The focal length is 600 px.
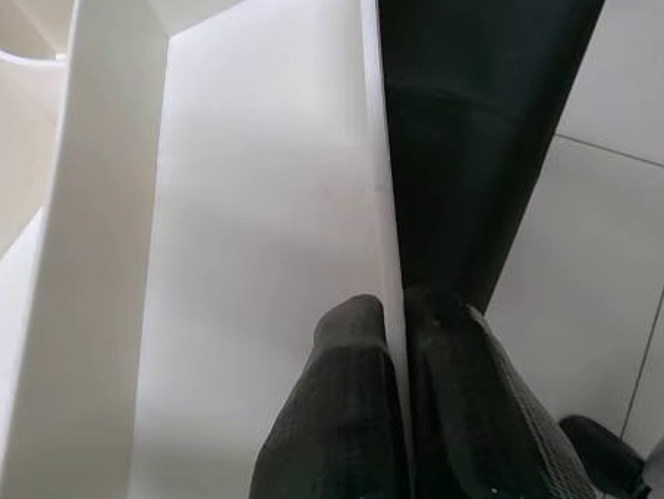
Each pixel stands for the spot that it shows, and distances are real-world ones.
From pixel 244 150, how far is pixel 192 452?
0.086m

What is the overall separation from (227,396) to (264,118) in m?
0.083

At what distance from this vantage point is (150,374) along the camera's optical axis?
150mm

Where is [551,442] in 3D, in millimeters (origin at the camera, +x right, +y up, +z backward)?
(23, -20, -62)

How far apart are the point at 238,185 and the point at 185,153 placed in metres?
0.023

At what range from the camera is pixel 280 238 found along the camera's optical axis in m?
0.161

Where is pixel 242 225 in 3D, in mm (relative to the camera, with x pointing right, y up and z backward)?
(-24, 7, -165)

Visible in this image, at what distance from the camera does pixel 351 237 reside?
6.19 inches

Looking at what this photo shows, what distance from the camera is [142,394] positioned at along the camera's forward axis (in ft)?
0.488

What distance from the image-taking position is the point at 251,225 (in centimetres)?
16.5

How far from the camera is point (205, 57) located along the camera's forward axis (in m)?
0.198

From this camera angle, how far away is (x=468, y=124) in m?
0.170

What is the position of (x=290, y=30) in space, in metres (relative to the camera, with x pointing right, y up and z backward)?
(-0.013, 0.070, -0.193)

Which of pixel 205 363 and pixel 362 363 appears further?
pixel 205 363

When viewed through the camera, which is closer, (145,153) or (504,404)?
(504,404)

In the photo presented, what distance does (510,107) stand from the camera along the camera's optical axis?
0.561 feet

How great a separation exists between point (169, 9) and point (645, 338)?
78.5cm

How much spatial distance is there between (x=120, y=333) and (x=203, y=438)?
0.034 metres

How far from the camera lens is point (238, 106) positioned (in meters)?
0.185

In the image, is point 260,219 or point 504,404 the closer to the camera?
point 504,404
